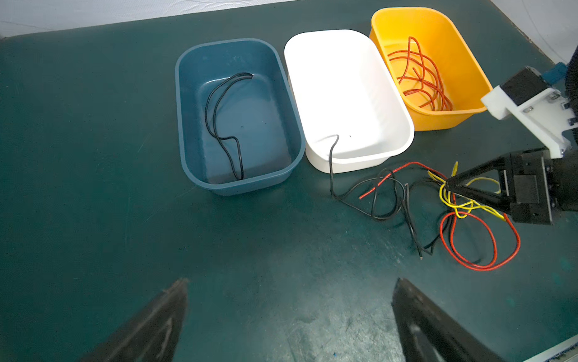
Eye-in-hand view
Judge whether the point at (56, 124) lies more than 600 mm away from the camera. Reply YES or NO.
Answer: NO
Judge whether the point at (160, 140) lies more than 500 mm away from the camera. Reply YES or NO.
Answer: NO
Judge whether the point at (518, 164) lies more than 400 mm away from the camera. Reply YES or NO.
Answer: NO
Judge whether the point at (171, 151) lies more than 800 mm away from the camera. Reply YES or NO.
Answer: NO
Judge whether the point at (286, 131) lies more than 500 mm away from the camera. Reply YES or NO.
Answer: NO
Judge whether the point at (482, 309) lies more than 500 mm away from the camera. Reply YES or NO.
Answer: NO
